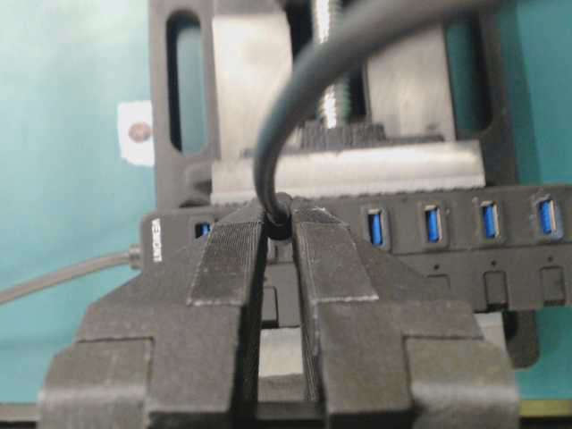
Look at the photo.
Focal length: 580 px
the depth at the hub at [465, 234]?
=> Maybe 209mm.
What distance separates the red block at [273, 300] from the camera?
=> This image doesn't seem to have a red block in it.
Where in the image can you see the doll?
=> I don't see a doll.
What is the Euclidean distance between pixel [460, 105] and pixel [248, 172]?
=> Around 119mm, point to point.
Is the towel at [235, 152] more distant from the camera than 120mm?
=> I don't see the towel anywhere in the frame.
